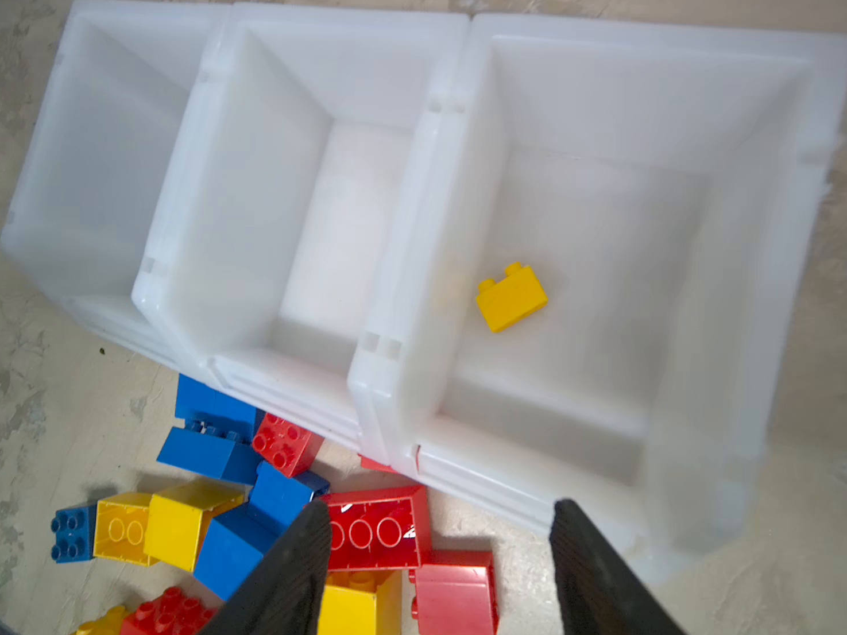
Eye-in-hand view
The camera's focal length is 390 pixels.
To head to the red lego at [456, 592], should the small yellow lego at [506, 301] move down or up in the image? -> Down.
In the camera view, which way is the blue lego at [74, 521] from the small yellow lego at [506, 301]: left or right? -> Left.
in the image, relative to the red lego at [456, 592], is the blue lego at [74, 521] left or right? -> Left.
Does the small yellow lego at [506, 301] measure less than 50 millimeters in width? -> Yep.
From what you can see on screen, is the blue lego at [74, 521] up or down from the small yellow lego at [506, 301]? -> Down.
